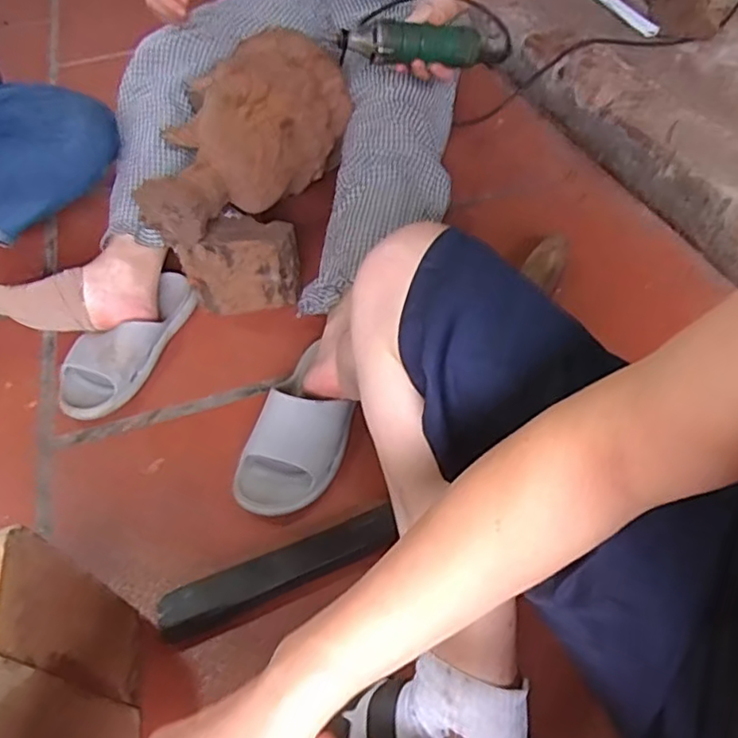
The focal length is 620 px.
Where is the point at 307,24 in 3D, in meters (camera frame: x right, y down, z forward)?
(-0.105, -0.588, 1.063)

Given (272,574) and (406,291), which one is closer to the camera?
(406,291)

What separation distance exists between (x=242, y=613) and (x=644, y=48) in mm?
1171

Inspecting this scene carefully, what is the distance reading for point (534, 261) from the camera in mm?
853

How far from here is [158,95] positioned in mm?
907

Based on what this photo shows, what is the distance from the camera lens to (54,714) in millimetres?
457

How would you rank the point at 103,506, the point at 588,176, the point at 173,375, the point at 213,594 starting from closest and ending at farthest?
the point at 213,594
the point at 103,506
the point at 173,375
the point at 588,176

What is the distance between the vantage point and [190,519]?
2.277 feet

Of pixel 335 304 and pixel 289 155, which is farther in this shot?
pixel 289 155

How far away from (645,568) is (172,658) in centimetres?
45.0

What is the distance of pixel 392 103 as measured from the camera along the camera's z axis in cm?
89.9

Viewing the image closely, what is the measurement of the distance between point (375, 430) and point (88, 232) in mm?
747

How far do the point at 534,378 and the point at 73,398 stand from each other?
59.3 centimetres

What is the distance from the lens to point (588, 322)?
0.878m

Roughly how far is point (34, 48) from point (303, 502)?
5.906 feet

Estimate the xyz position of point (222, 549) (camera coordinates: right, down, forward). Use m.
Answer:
(-0.157, 0.194, 0.668)

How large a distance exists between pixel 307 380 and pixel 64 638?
356mm

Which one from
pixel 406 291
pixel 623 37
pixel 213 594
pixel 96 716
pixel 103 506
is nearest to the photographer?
pixel 406 291

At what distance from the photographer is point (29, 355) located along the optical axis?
0.847 m

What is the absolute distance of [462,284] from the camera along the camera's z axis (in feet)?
1.382

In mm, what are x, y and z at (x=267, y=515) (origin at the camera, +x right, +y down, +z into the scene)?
(-109, 158, 672)

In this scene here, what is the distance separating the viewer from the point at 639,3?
1293 mm
